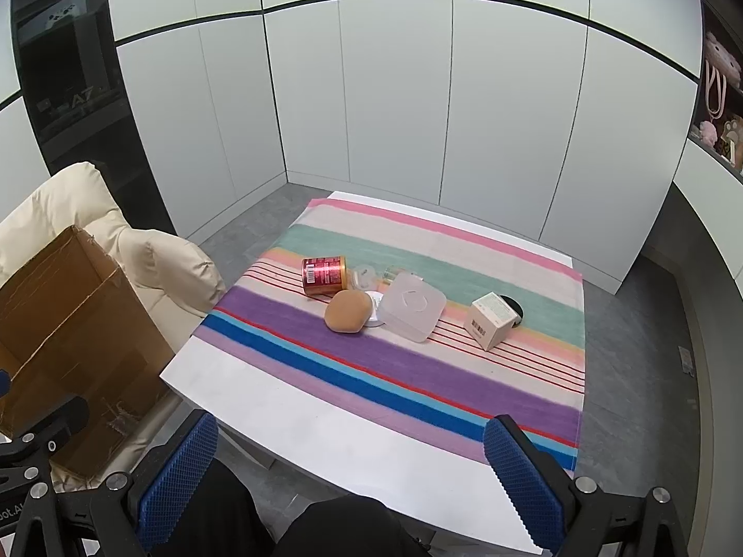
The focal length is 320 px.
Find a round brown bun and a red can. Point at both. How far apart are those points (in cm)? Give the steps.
Round brown bun: at (347, 312), depth ~ 44.0 cm
Red can: at (324, 275), depth ~ 46.4 cm
Gap in the image plane ~ 6.4 cm
Depth gap = 46.4 - 44.0 = 2.4 cm
Total distance = sqrt(gap in the image plane**2 + depth gap**2) = sqrt(6.4**2 + 2.4**2) = 6.8 cm
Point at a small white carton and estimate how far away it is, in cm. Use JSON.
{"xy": [493, 319], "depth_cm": 39.4}
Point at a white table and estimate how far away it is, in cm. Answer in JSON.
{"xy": [295, 416], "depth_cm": 38.5}
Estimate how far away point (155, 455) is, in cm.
7.3
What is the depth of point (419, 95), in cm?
101.3
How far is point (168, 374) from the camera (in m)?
0.418
